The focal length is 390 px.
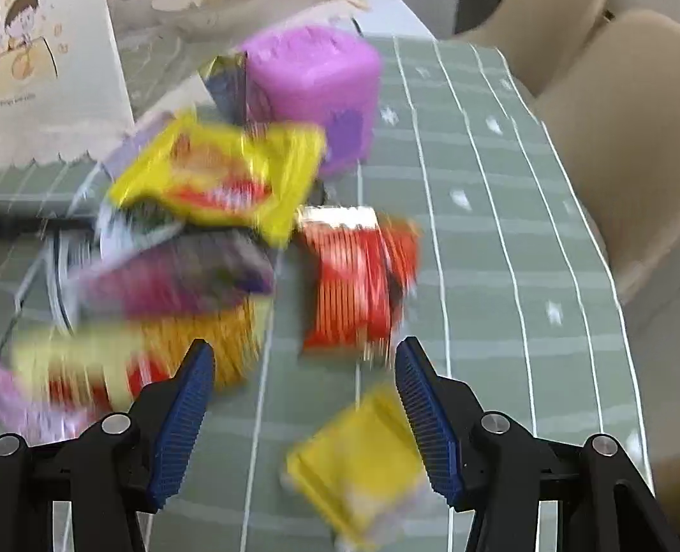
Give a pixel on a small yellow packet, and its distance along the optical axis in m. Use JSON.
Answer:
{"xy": [362, 471], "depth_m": 0.153}

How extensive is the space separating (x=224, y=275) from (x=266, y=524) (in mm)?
127

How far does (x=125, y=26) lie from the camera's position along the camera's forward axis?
0.42m

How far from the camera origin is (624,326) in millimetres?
220

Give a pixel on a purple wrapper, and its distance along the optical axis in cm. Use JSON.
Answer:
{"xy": [183, 280], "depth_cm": 18.7}

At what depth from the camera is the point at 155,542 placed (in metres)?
0.15

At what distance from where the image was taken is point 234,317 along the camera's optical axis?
190mm

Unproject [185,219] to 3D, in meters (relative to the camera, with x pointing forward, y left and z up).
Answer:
(0.195, 0.081, 0.029)

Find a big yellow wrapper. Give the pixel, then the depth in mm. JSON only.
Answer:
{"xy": [221, 178], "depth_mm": 208}

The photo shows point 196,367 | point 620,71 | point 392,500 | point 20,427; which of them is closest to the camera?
point 196,367

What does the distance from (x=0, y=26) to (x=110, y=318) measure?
1.277 ft

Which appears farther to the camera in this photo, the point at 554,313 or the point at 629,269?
the point at 629,269

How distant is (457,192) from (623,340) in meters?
0.16

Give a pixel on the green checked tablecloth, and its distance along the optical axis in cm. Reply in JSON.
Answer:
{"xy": [495, 280], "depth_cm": 23.8}

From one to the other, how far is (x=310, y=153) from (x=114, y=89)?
24.0 centimetres

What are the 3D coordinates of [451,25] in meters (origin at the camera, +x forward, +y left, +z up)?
(1.711, -0.621, 1.302)

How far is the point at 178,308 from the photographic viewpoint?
0.613ft

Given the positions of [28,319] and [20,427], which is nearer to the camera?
[20,427]

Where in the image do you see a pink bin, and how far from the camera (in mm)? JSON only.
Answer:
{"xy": [310, 95], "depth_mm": 210}

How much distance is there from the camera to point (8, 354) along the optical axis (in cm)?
19.4

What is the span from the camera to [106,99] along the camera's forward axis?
11.48 inches

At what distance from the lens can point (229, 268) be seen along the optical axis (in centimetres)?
19.1

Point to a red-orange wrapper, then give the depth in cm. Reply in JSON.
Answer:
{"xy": [355, 280], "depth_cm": 19.9}
